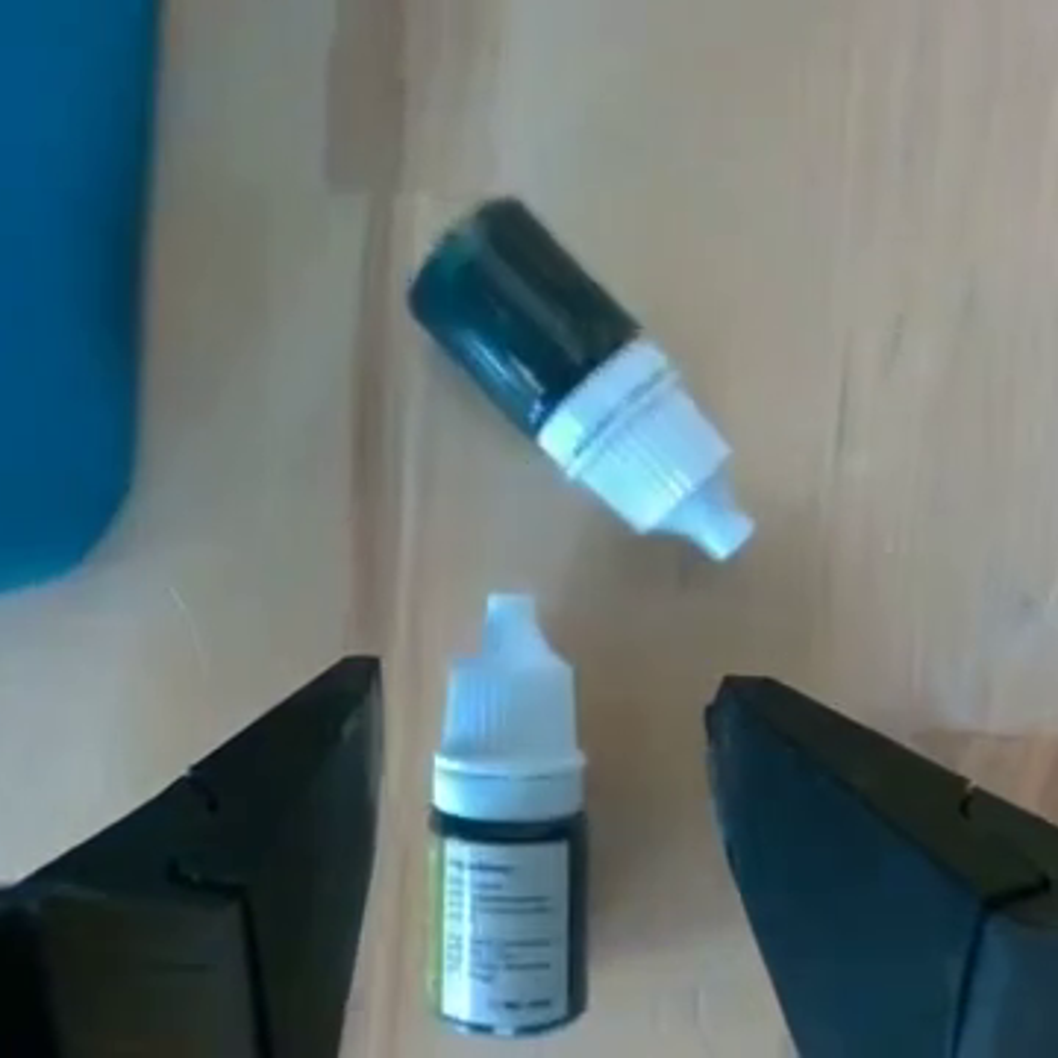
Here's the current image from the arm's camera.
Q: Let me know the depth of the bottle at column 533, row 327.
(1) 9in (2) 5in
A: (2)
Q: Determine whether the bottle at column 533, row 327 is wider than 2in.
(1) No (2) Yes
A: (1)
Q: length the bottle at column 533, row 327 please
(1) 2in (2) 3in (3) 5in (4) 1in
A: (1)
